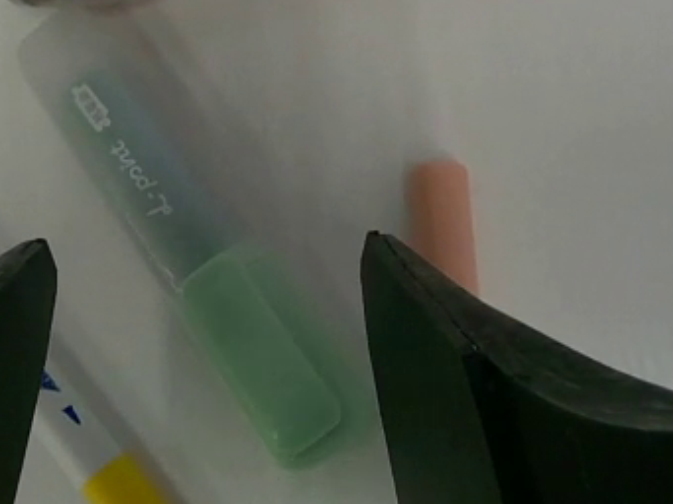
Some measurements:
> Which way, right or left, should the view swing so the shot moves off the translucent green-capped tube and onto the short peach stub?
Right
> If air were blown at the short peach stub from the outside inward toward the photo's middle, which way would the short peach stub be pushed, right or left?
Left
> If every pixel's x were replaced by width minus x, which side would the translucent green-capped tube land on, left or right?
Right
